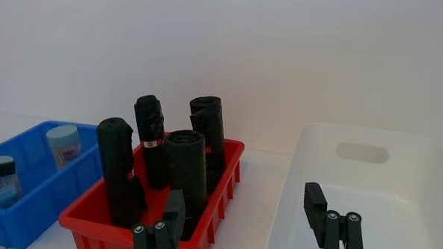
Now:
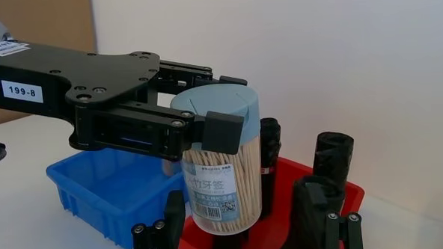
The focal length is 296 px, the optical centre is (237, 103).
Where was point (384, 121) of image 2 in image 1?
[254, 84]
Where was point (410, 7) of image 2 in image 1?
out of view
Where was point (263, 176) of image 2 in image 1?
[150, 149]
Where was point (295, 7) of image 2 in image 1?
out of view
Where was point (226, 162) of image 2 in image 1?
moved
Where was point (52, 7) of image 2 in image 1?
out of view
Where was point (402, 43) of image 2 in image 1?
[253, 15]
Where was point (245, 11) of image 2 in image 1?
[117, 3]
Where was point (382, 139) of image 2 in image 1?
[256, 99]
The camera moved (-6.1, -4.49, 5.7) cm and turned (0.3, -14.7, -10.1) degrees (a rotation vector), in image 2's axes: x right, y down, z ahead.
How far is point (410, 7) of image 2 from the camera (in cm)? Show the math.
Match in image 1: out of view, so can't triangulate
Depth: about 41.9 cm
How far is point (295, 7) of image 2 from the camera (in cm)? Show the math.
Match in image 1: out of view, so can't triangulate
Depth: about 51.4 cm
